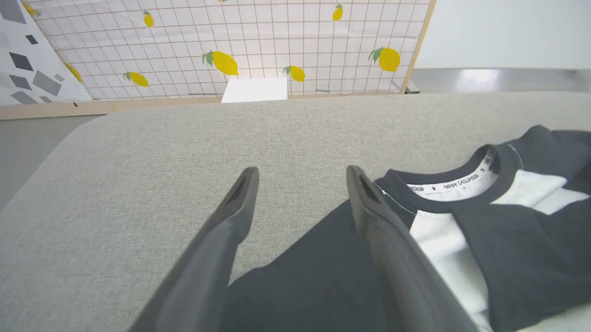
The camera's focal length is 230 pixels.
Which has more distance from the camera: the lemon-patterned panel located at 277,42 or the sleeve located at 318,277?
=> lemon-patterned panel
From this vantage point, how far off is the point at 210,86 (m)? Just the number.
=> 0.873
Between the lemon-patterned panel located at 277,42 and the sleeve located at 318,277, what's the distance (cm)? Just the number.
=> 75.8
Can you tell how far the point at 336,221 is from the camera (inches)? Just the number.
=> 8.3
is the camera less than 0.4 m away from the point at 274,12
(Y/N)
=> N
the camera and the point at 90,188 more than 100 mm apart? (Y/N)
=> Y
